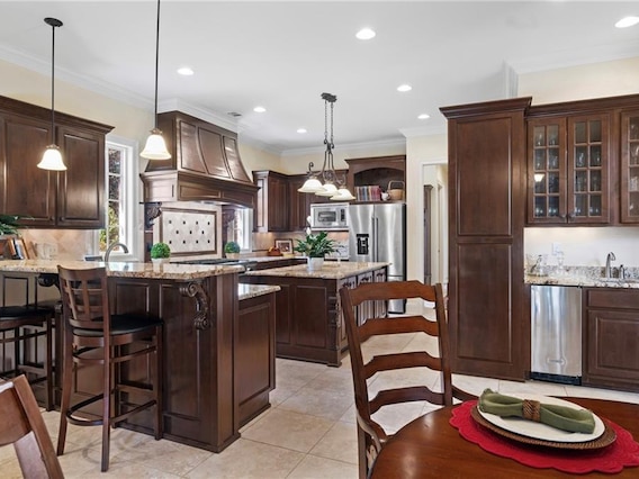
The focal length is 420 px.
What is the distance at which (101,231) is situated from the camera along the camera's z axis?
475 cm

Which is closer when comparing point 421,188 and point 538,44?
point 538,44

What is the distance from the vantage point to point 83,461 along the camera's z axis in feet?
7.62

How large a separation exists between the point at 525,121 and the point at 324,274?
230cm

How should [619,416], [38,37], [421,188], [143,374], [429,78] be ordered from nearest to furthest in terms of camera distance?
[619,416] → [143,374] → [38,37] → [429,78] → [421,188]

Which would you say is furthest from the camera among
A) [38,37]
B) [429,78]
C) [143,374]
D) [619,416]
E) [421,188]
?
[421,188]

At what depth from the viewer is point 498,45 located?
3919 millimetres

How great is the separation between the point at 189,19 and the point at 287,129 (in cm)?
354

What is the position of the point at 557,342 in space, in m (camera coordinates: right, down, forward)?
(2.00, 0.87, 3.61)

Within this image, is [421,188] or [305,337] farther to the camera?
[421,188]

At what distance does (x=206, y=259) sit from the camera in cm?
612

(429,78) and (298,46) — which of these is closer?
(298,46)

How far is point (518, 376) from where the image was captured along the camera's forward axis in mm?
3691

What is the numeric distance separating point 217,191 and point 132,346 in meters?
3.32

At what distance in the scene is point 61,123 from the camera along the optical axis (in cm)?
392

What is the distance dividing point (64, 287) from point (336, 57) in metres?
3.17

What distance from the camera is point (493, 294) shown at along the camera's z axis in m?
3.74

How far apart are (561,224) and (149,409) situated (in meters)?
3.61

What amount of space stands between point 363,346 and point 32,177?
3.75 meters

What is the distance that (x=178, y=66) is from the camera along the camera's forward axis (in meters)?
4.24

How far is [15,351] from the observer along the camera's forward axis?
310 cm

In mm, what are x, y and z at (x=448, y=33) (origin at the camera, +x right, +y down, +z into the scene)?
(1109, -1782, 3667)

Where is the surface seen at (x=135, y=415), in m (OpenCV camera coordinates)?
(-1.20, 1.15, 2.70)
